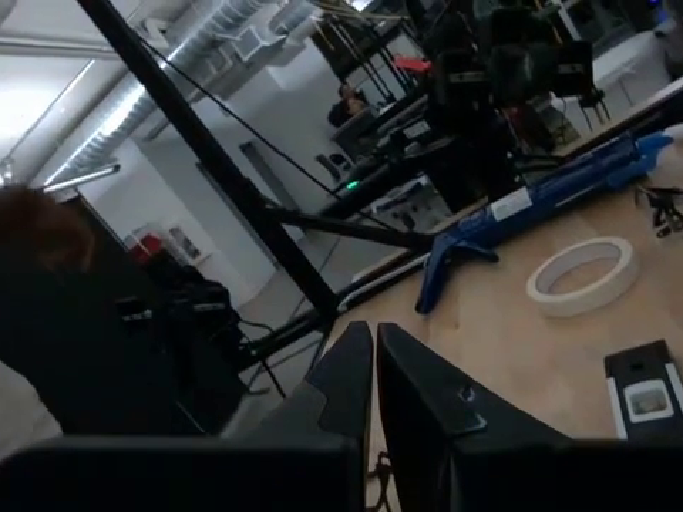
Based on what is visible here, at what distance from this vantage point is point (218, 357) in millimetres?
995

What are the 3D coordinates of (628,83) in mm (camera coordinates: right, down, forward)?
(1266, -764, 2054)

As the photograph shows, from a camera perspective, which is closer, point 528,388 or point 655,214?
point 528,388

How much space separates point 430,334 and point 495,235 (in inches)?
7.36

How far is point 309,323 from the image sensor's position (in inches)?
35.28

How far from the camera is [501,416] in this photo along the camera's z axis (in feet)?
0.206

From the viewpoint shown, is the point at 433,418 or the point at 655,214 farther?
the point at 655,214

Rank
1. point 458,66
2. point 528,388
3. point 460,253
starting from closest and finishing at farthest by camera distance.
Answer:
point 528,388, point 458,66, point 460,253

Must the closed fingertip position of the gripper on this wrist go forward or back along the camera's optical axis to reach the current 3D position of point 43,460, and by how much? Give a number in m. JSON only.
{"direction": "back", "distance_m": 0.074}

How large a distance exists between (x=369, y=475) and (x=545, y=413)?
0.516ft

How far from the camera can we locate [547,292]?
18.87 inches

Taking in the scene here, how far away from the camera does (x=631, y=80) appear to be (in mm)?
2048

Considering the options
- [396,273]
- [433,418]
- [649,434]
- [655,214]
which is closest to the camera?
[433,418]

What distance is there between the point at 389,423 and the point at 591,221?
54.7 centimetres

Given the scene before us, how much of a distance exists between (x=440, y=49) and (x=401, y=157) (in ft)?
1.066

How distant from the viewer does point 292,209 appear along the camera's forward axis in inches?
32.47

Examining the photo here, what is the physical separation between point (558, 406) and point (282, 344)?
654 millimetres

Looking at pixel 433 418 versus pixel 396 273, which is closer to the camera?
pixel 433 418

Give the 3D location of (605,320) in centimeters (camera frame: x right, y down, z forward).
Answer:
(22.3, 5.5, 39.4)

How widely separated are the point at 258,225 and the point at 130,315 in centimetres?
29.9

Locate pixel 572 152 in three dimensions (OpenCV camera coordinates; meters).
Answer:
(0.374, -0.167, 0.753)

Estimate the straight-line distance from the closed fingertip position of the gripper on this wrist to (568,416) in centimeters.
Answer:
29.1

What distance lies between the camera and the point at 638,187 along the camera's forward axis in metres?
0.548

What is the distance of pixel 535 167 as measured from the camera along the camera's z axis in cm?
72.5

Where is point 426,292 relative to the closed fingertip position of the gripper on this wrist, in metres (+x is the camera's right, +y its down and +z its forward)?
(0.108, 0.031, 0.532)

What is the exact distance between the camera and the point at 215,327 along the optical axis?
3.214 feet

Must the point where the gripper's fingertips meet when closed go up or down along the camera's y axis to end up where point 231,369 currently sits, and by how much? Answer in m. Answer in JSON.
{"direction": "down", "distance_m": 0.227}
